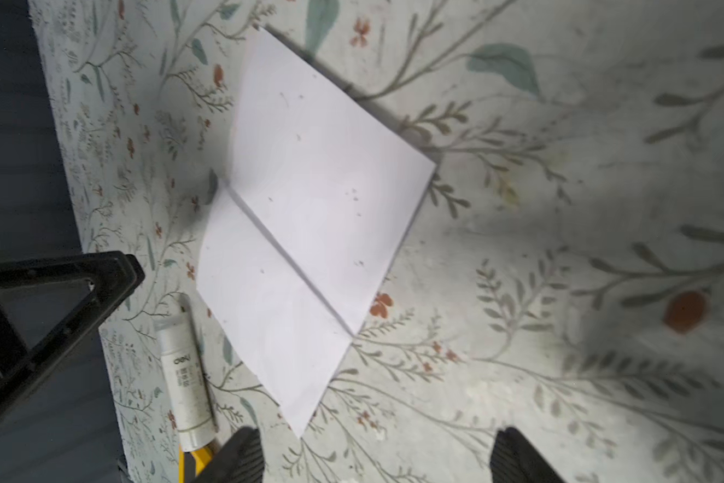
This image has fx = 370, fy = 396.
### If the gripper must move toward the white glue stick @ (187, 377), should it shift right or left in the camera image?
Left

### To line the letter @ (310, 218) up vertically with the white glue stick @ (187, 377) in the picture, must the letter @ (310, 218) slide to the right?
No

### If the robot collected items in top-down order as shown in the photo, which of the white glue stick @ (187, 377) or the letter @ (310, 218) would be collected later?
The white glue stick

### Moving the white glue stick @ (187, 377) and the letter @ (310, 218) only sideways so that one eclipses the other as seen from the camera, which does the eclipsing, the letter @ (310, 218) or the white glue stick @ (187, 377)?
The letter

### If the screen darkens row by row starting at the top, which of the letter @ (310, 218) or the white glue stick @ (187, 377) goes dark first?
The letter

